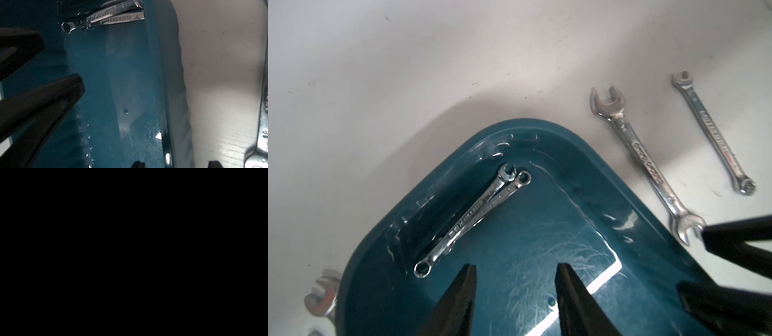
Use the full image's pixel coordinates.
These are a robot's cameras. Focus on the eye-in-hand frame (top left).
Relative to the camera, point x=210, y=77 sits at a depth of 5.2 inches.
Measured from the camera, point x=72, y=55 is 8.2 inches away.
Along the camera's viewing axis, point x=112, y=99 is 7.4 inches out.
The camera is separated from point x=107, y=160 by 8.3 inches.
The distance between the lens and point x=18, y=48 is 5.2 inches.
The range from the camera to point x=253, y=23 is 4.2 inches.
